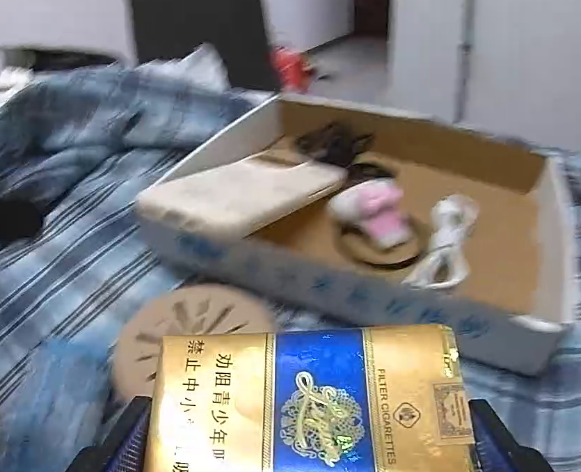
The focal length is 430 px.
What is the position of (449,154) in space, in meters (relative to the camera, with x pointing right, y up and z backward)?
(0.127, 0.068, -0.323)

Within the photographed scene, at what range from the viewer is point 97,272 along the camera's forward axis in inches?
10.21

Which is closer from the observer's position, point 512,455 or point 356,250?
point 512,455

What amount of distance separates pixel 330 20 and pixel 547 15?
292.4 centimetres

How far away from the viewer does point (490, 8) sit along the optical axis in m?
1.061

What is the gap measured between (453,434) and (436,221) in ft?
0.644

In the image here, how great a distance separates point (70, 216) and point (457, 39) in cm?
125.1

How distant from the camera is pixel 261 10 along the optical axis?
1.028 metres

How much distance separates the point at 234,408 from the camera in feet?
0.332

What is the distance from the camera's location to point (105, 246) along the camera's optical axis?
0.283 m

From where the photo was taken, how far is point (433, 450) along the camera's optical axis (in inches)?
3.53

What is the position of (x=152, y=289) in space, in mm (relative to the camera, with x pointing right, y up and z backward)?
(-83, -31, -245)

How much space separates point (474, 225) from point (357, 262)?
94mm

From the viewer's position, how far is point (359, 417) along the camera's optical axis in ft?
0.322

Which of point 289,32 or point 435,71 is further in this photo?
point 289,32

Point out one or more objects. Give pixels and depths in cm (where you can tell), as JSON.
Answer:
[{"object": "cardboard box", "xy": [552, 241], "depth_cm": 22.9}, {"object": "cream case", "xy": [239, 195], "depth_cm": 23.5}, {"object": "white cable", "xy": [444, 244]}]

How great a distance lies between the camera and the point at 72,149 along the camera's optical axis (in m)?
0.355

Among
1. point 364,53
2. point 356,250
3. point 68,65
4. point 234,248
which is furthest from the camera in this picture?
point 364,53
